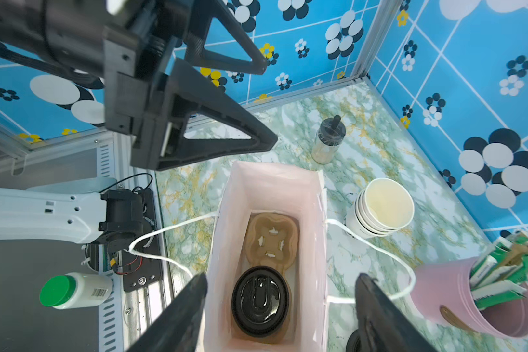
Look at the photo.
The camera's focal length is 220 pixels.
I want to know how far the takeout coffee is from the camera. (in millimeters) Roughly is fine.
325 mm.
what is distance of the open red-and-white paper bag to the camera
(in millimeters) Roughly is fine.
337 mm.
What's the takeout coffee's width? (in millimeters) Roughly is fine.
88 mm.
